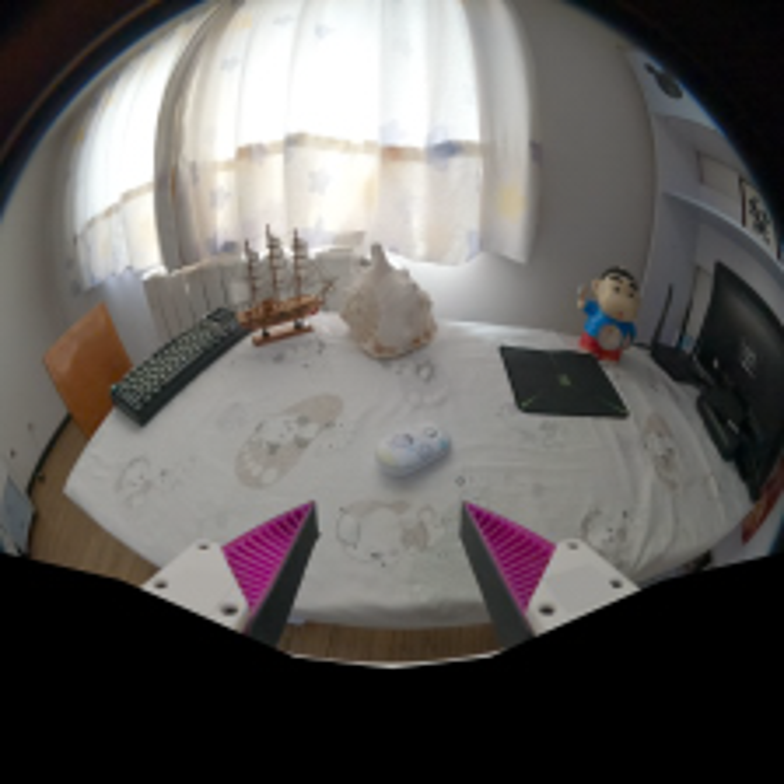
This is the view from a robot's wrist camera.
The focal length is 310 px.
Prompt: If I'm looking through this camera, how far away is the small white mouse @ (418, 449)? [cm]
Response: approx. 36.8cm

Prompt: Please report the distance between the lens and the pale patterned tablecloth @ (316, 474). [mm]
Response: approx. 359mm

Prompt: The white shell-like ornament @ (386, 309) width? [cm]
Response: approx. 17.5cm

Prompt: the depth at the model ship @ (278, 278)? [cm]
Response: approx. 52.7cm

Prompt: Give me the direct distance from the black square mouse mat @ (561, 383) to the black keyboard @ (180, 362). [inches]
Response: approx. 28.2in

